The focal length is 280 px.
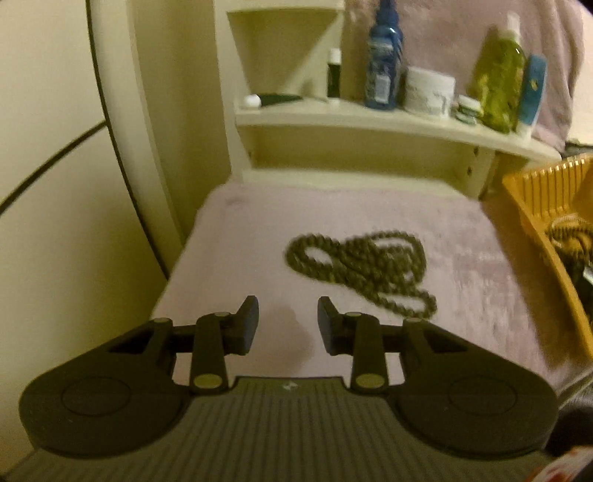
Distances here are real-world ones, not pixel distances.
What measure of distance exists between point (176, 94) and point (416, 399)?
0.439 metres

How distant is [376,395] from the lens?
55 mm

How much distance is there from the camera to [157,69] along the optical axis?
0.321 metres

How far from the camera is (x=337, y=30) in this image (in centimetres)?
28.4

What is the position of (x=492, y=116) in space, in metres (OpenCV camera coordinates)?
(0.282, -0.165, 0.281)

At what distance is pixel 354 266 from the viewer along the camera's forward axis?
0.236 metres

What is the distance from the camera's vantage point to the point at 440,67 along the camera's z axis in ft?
0.924

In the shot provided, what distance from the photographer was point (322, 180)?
1.202 feet

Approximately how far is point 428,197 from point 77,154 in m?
0.479

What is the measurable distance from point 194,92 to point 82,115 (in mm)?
173

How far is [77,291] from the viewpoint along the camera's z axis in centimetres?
31.3

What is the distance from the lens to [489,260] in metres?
0.239

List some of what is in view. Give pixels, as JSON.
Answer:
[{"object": "dark bead necklace", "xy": [363, 267]}]

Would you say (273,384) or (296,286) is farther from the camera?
(296,286)

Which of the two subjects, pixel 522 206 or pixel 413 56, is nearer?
pixel 522 206

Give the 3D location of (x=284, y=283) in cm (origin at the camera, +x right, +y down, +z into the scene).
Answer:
(-0.5, 4.0, 22.8)

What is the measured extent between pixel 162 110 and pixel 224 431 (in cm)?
44.0

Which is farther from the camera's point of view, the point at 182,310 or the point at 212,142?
the point at 212,142
